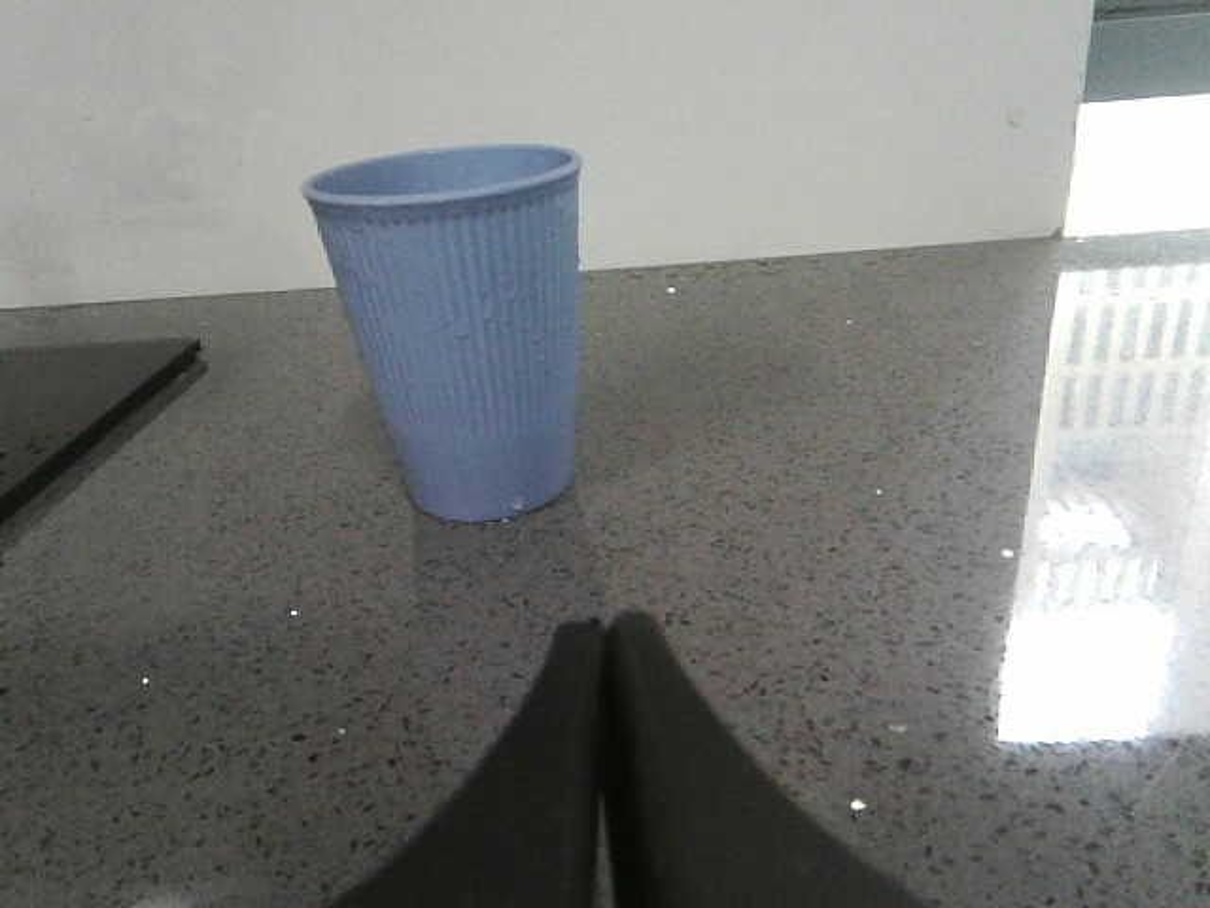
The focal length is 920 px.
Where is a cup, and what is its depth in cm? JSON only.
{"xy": [464, 331], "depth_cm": 26.2}
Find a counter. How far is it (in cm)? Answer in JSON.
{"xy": [851, 473], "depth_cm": 31.4}
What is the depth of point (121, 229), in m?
0.554
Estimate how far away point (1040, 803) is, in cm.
18.7
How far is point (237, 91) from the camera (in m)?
0.516
